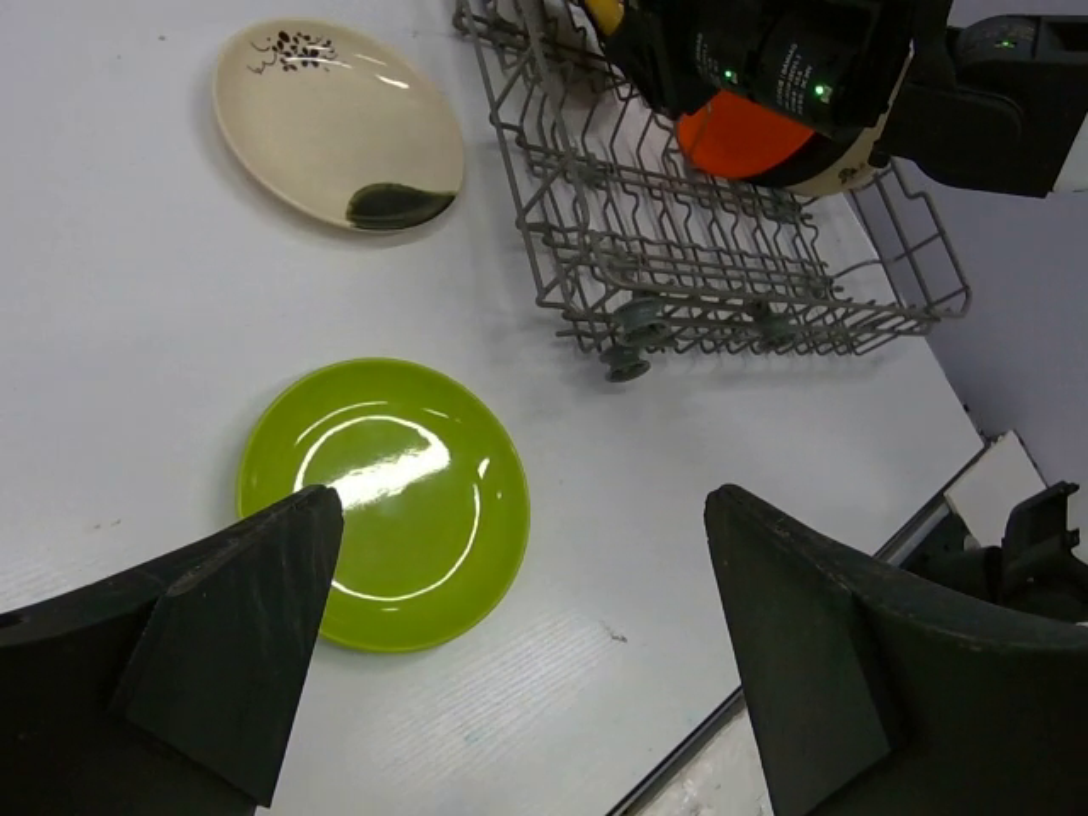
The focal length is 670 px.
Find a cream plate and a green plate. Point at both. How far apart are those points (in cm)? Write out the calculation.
Cream plate: at (334, 123), depth ≈ 40.6 cm
Green plate: at (420, 463), depth ≈ 35.8 cm
Difference across the image ≈ 21.5 cm
Depth difference = 40.6 - 35.8 = 4.8 cm
Distance = √(difference across the image² + depth difference²) = √(21.5² + 4.8²) = 22.0 cm
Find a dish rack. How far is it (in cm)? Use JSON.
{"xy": [658, 255], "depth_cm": 51.4}
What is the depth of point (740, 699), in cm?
42.2
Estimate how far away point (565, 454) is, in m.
0.414
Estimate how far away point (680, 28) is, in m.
0.358
